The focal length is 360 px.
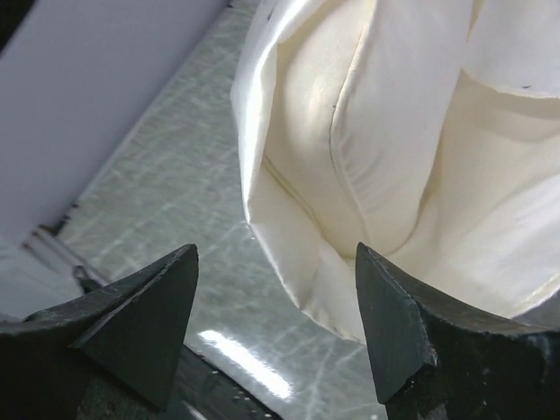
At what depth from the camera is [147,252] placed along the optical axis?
2.193ft

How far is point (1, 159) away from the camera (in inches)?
25.02

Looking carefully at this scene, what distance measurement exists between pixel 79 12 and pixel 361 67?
698mm

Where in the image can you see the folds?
(289, 238)

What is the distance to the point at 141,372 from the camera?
0.095 metres

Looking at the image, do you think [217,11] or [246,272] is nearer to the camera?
[246,272]

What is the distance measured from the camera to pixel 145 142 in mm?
769

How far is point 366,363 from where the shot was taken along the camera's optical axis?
508 millimetres

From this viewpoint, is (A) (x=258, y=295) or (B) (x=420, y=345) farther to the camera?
(A) (x=258, y=295)

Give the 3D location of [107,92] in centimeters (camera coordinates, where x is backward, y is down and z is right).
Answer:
(-74.5, -24.8, -36.3)

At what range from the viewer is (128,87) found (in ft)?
2.556

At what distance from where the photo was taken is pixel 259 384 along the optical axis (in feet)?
1.753

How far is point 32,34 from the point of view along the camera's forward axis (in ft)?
1.944

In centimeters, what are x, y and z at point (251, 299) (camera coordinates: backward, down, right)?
(-58.5, 14.9, -4.7)

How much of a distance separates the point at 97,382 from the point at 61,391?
10 mm

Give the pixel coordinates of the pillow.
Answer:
[388, 139]

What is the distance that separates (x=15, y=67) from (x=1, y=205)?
256 mm

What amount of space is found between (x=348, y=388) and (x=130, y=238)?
47.6 centimetres
